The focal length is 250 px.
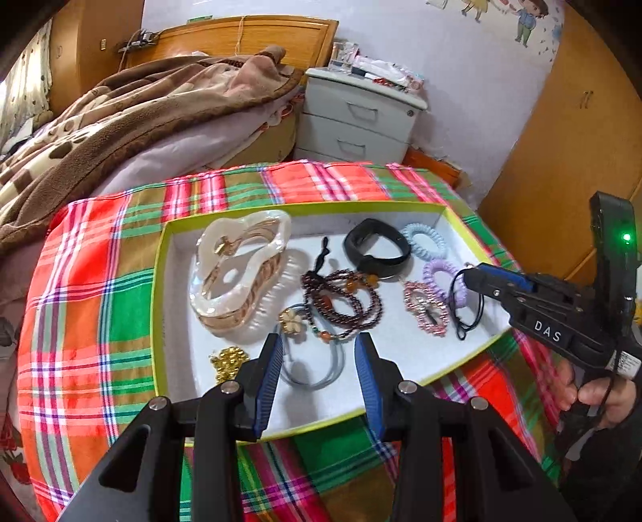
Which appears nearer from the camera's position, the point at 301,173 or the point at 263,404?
the point at 263,404

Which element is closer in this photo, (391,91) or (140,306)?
(140,306)

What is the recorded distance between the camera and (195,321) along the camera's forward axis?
0.148 meters

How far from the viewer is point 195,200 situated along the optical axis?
212mm

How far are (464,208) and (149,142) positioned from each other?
53.8cm

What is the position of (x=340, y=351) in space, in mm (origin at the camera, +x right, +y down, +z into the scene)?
(15, 49, 155)

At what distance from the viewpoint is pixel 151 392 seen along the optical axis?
11.4cm

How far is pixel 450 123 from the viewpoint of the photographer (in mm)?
939

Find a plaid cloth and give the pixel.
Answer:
(88,305)

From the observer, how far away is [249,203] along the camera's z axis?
216 mm

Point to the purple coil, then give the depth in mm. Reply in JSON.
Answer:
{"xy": [441, 273], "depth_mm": 221}

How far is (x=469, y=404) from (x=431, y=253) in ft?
0.601

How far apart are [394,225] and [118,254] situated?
0.262 m

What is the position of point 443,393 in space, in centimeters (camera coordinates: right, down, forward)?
(9.2, 8.6, 14.9)

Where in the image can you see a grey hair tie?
(317,372)

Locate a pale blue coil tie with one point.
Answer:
[423,239]

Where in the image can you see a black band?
(377, 249)

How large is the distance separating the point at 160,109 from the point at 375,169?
0.445 metres

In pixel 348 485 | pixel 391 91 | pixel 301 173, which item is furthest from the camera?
pixel 391 91

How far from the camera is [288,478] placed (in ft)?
0.336

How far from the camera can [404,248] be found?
0.217m

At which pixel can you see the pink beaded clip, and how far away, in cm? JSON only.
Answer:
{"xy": [426, 307], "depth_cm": 18.8}

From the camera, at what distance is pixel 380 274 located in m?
0.195
